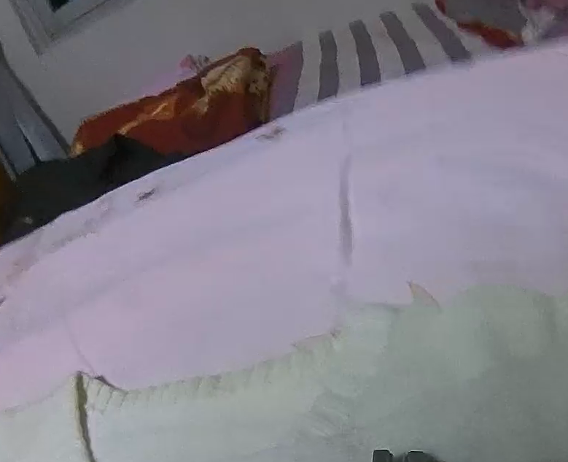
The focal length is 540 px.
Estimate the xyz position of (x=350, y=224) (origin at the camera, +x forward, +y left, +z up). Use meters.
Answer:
(0.273, -0.033, 0.003)

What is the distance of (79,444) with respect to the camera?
234 mm

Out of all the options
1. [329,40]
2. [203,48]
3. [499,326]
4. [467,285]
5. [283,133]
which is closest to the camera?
[499,326]

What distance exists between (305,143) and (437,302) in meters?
0.186

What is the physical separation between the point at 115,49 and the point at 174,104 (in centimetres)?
66.8

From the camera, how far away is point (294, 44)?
1733 millimetres

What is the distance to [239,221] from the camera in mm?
321

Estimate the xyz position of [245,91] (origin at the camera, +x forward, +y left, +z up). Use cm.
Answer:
(119.0, 9.4, 31.1)

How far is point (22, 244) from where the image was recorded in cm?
47.7

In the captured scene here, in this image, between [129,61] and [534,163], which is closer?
[534,163]

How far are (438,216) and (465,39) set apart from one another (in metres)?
1.123

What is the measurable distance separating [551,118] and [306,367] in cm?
20.2

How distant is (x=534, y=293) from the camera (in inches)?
7.50

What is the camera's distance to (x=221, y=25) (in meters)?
1.775

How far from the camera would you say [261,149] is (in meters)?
0.393

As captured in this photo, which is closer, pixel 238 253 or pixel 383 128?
pixel 238 253

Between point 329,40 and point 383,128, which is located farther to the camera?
point 329,40

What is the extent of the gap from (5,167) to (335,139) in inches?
73.04

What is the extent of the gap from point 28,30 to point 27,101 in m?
0.266

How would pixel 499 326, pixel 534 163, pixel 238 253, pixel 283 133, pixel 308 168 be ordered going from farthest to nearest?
pixel 283 133 → pixel 308 168 → pixel 238 253 → pixel 534 163 → pixel 499 326

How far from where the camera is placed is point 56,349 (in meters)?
0.304

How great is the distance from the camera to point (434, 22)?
141.8 centimetres

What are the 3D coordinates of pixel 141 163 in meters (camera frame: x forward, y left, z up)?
(1.081, 0.293, 0.144)
